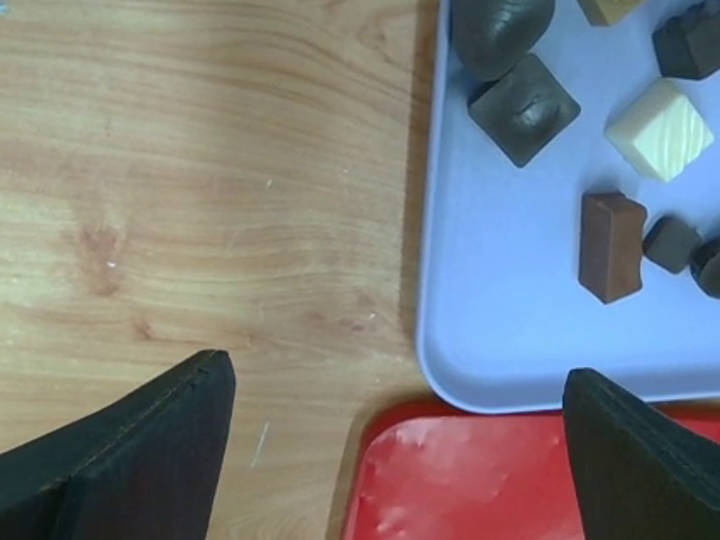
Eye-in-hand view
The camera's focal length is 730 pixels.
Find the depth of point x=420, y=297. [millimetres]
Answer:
257 millimetres
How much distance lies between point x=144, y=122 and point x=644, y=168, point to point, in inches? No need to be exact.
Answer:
7 inches
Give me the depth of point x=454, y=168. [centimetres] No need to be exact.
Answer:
25 centimetres
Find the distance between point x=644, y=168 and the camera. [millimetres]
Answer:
248 millimetres
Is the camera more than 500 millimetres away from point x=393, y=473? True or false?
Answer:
False
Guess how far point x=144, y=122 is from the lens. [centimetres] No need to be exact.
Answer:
23 centimetres
